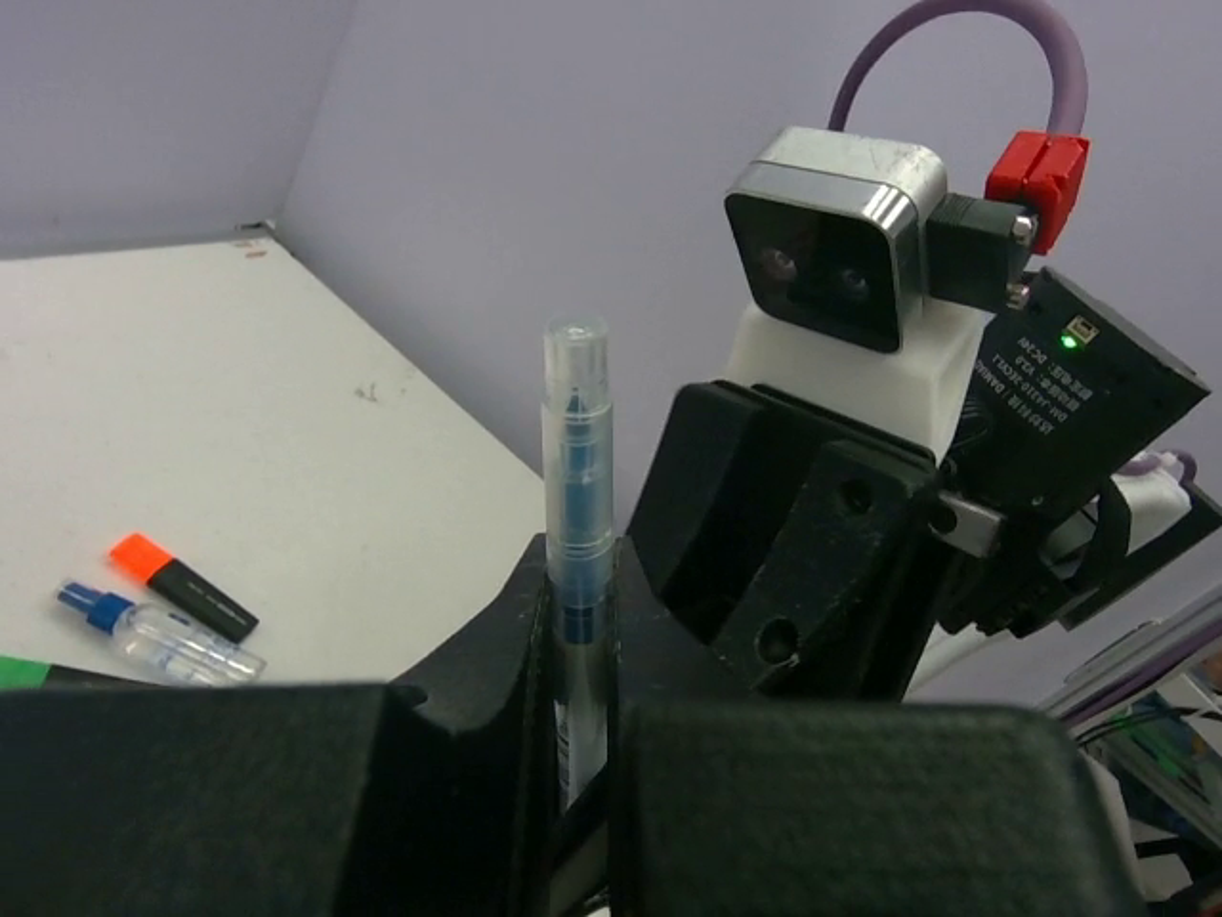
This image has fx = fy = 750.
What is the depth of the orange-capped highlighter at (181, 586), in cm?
50.5
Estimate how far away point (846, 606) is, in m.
0.147
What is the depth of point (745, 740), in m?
0.033
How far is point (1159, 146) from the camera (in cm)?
57.5
